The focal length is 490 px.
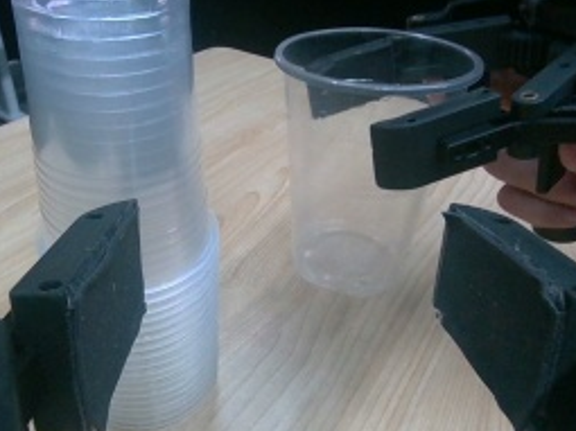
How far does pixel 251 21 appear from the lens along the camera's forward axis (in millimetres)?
1248

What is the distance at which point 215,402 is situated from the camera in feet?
0.761

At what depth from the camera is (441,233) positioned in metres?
0.364

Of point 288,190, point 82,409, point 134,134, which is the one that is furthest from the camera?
point 288,190

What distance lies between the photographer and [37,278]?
0.071 m

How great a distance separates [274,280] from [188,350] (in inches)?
4.47

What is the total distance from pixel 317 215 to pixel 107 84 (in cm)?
9.5

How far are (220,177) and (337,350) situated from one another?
0.189 meters

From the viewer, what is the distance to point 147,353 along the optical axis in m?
0.183

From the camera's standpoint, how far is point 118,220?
91mm

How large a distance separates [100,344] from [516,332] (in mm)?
68

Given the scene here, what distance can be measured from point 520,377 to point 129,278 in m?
0.070

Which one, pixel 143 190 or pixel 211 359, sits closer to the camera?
pixel 143 190

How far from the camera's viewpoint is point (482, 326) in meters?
0.091

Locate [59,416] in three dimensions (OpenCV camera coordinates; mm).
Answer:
(-35, 31, 71)

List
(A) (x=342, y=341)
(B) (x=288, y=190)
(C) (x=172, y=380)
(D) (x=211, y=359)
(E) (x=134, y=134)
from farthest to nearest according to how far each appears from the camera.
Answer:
(B) (x=288, y=190)
(A) (x=342, y=341)
(D) (x=211, y=359)
(C) (x=172, y=380)
(E) (x=134, y=134)

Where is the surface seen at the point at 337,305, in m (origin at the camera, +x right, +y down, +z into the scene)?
(0.029, 0.054, 0.293)

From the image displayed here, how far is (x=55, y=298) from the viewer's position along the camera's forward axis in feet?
0.219

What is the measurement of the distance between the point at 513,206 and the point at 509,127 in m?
0.096

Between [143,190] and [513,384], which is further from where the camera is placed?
[143,190]

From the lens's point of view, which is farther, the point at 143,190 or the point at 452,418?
the point at 452,418

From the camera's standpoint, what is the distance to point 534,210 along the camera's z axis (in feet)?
0.769

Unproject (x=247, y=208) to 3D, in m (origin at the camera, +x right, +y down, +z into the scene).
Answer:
(-0.031, -0.005, 0.365)
